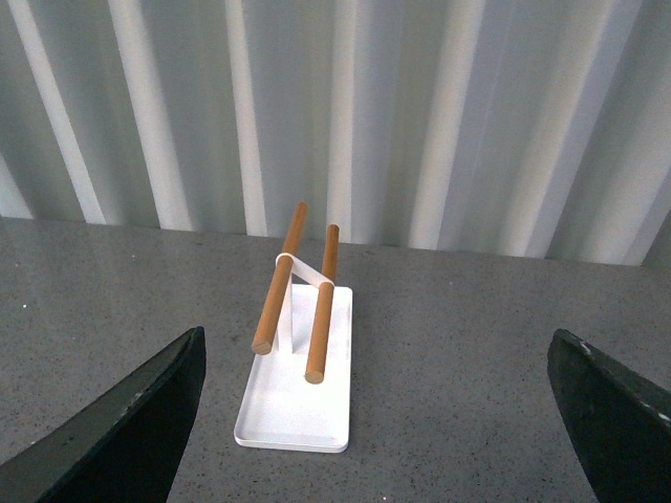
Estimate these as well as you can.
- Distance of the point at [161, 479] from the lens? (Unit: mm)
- The camera is 80 millimeters from the point at [161, 479].
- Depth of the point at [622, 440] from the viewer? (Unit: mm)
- The camera is 78 millimeters from the point at [622, 440].
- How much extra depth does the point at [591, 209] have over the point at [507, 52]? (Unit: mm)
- Around 125 millimeters deeper.
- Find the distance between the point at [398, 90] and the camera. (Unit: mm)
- Approximately 593 millimeters.
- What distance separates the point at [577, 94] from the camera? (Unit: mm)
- That's 554 millimeters.
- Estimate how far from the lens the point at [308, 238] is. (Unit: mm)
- About 751 millimeters.
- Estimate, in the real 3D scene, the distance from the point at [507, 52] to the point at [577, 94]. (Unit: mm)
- Around 108 millimeters, point to point.
